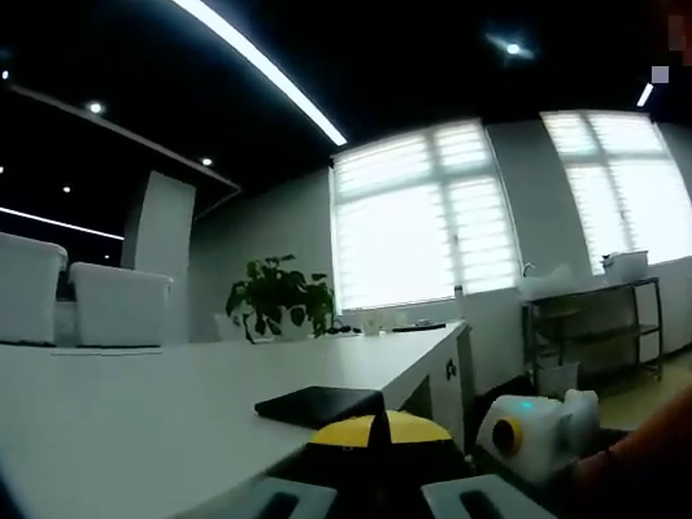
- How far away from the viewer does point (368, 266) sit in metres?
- Approximately 2.7m
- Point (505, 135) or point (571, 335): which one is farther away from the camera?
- Point (505, 135)
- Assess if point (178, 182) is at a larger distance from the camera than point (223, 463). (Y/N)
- Y
